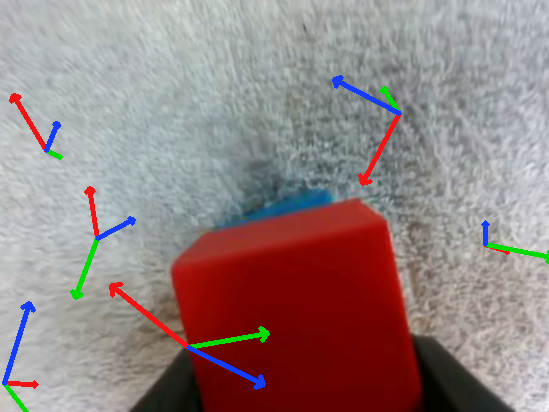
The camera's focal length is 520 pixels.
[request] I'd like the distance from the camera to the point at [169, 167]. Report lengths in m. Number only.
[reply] 0.15
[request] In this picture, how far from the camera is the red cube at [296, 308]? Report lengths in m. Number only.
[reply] 0.09
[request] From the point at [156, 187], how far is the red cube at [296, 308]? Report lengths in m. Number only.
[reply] 0.08
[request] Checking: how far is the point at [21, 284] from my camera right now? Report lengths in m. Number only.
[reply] 0.15
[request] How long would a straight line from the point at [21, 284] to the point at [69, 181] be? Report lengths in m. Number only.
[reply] 0.03
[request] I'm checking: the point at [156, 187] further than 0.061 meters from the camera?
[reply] yep
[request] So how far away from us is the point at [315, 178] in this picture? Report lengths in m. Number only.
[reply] 0.15
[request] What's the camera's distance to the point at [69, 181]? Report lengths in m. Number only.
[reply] 0.15
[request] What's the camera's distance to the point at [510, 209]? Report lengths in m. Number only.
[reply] 0.15
